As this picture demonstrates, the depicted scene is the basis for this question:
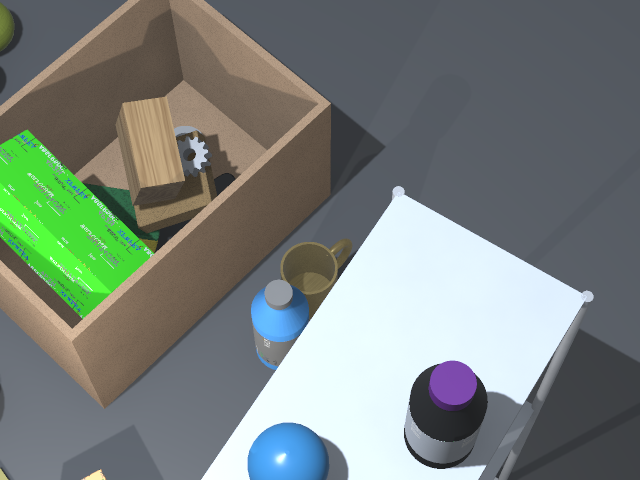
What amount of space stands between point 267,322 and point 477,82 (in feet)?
1.566

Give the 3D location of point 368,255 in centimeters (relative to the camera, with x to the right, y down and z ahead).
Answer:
(3.7, 1.2, 101.8)

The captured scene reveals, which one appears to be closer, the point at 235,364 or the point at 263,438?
the point at 263,438

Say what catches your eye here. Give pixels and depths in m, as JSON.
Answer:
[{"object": "mug", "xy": [314, 269], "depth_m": 1.596}, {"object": "ball", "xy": [288, 454], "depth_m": 0.894}]

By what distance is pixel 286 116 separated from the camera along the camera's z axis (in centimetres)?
155.0

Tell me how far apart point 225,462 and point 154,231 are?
66.7 cm

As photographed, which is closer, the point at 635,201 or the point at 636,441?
the point at 636,441

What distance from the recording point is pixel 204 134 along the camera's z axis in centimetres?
168.7

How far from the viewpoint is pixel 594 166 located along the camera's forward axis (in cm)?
166.9

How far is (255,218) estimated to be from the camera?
4.948 feet

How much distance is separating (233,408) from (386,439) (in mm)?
602

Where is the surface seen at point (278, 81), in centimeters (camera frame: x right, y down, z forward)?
(-4.6, -17.7, 149.3)

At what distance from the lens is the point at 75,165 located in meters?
1.650

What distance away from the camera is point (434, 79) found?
172.4 centimetres

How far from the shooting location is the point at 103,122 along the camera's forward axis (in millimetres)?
1633

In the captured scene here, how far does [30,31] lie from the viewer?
5.766 ft

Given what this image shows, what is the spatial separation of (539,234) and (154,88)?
51.2cm

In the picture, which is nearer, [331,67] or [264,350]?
[264,350]
